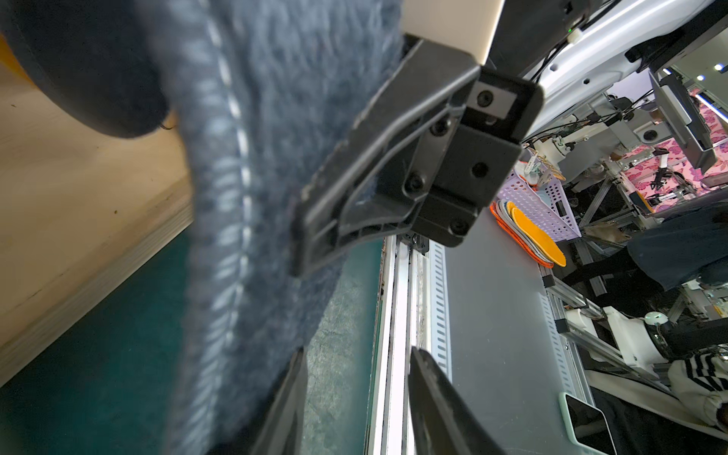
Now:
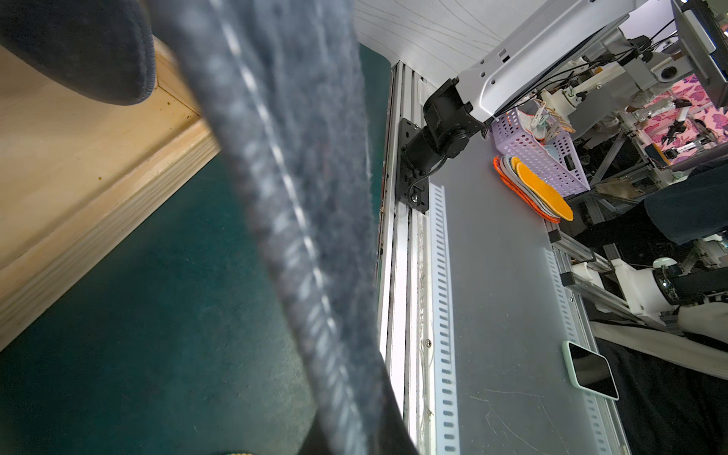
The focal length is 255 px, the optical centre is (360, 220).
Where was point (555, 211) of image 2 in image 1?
[548, 256]
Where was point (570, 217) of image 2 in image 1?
[563, 263]
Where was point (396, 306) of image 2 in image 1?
[395, 351]
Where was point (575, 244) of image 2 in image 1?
[568, 290]
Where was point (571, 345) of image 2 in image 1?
[568, 397]
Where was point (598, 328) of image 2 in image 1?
[593, 377]
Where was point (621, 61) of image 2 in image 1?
[607, 122]
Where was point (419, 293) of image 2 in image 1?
[418, 338]
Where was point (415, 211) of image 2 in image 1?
[416, 251]
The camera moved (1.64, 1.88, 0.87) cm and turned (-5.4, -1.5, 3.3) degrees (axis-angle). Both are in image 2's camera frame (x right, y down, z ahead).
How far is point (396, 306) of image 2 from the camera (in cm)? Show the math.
In image 1: (395, 351)
Lens distortion: small, but non-square pixels can throw off triangulation
Depth by eye ≈ 34.9 cm
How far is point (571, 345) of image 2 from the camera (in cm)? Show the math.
In image 1: (568, 397)
Lens distortion: small, but non-square pixels can throw off triangulation
Depth by eye ≈ 49.6 cm
